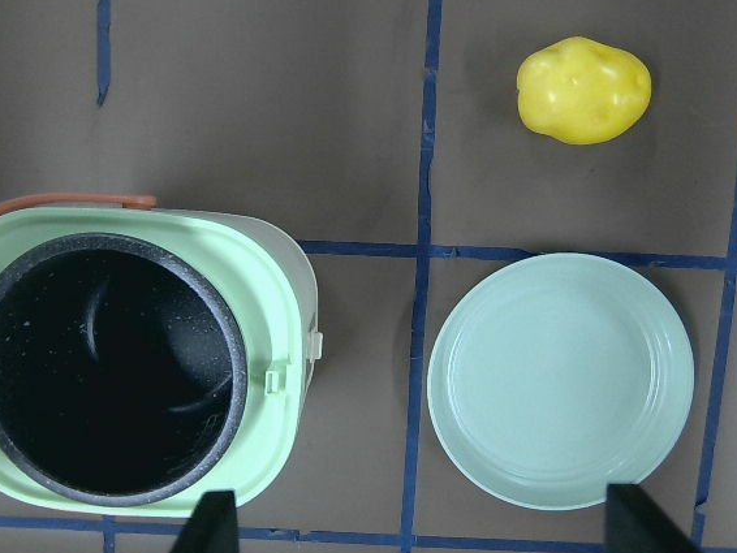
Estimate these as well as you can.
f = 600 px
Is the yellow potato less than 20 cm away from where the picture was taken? nope
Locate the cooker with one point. (280, 281)
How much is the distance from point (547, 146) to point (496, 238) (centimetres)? 7.8
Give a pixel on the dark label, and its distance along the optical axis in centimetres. no dark label in view
